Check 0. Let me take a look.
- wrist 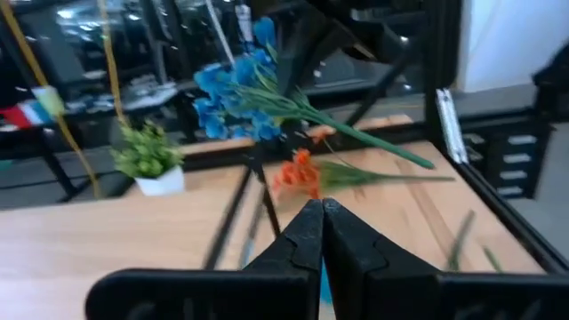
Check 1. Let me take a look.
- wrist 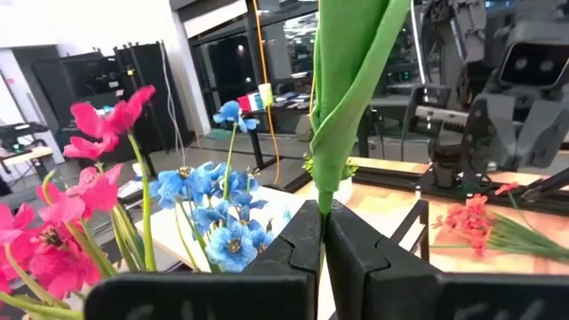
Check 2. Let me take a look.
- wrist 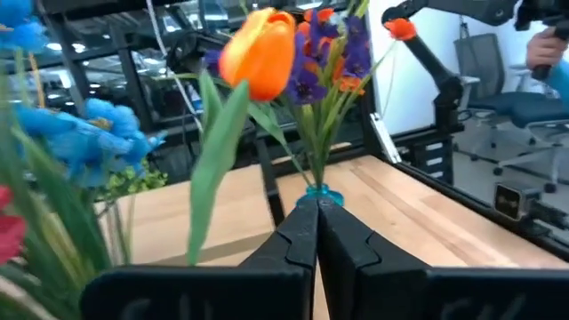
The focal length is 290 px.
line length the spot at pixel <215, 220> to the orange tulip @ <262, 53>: 17.9 centimetres
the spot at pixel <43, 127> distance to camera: 15.1 centimetres
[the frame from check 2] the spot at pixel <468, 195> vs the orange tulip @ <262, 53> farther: The spot at pixel <468, 195>
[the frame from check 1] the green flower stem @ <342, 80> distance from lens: 7.9 centimetres
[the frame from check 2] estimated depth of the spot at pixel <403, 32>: 33.1 centimetres
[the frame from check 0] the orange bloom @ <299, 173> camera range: 57.1 centimetres
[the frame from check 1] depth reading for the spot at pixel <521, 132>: 24.4 centimetres
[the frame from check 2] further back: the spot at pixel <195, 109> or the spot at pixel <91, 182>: The spot at pixel <195, 109>
